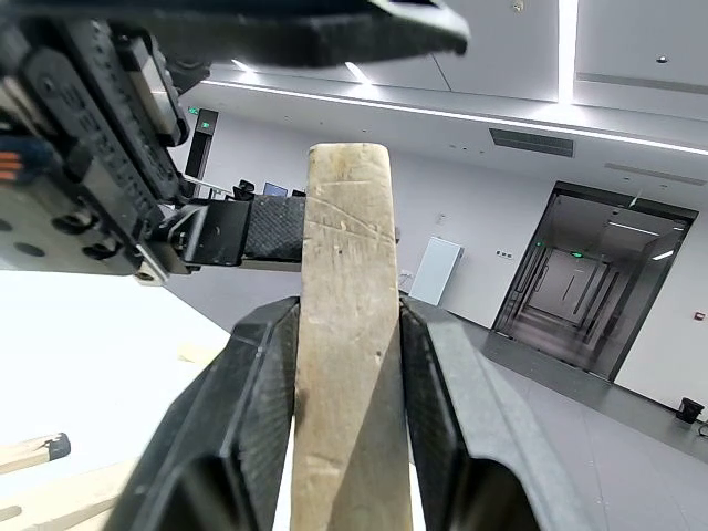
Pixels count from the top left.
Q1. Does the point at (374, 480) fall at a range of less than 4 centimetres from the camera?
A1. no

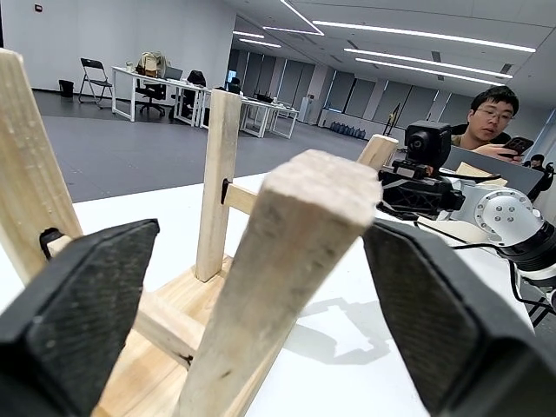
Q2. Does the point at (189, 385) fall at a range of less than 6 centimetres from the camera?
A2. no

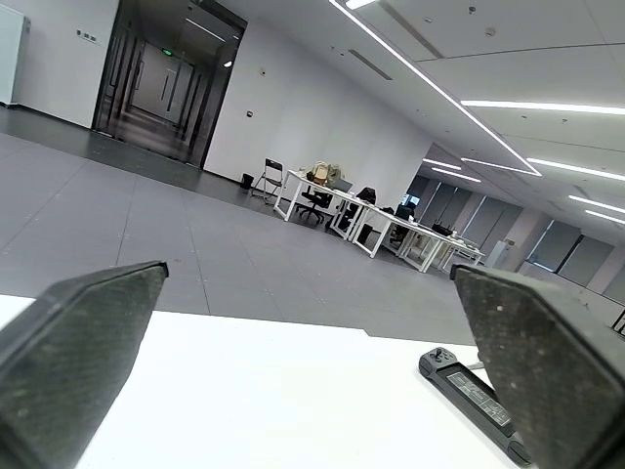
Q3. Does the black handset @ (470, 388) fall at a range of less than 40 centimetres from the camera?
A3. no

